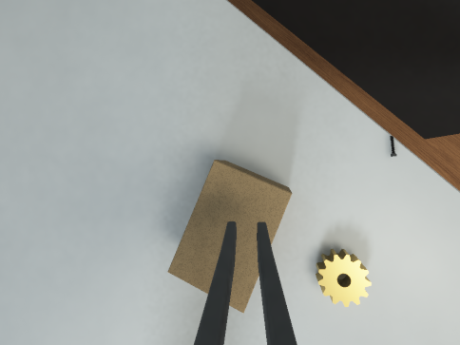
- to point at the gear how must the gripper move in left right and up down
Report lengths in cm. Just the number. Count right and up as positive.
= 8.9, -8.4
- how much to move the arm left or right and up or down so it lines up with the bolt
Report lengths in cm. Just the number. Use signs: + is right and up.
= 13.8, 2.4
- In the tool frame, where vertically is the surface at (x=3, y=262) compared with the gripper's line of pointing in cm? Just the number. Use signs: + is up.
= -12.2
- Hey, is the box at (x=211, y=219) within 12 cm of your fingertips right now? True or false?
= true
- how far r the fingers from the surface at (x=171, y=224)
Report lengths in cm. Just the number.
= 12.2
